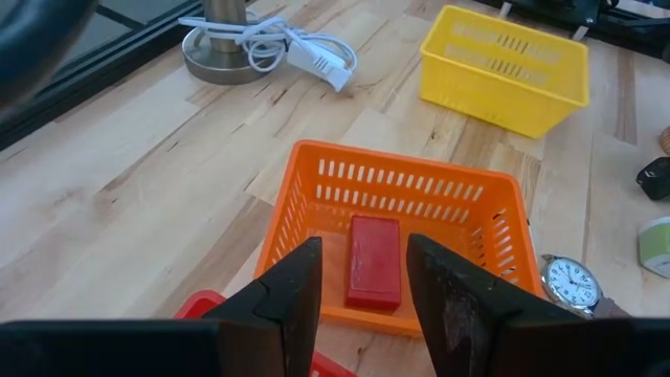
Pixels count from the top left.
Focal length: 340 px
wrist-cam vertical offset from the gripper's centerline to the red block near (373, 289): 77 millimetres down.
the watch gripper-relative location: 157 millimetres right, 91 millimetres down, 108 millimetres forward.
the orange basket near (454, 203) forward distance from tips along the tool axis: 139 millimetres.
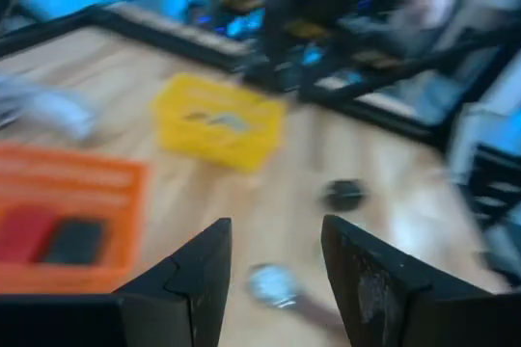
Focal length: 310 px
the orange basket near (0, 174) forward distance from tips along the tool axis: 146 millimetres.
